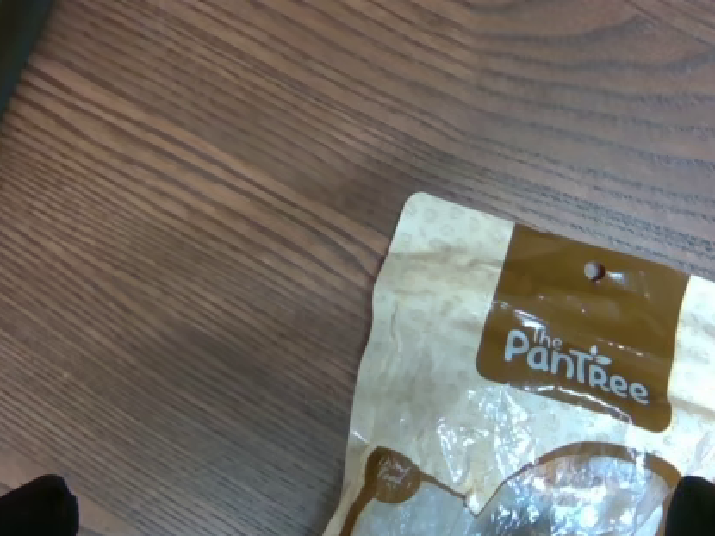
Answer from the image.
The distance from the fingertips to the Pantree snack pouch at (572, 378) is 12.8 centimeters.
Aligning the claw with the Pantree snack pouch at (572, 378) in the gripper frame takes 7.5 centimeters right and 3.6 centimeters down.
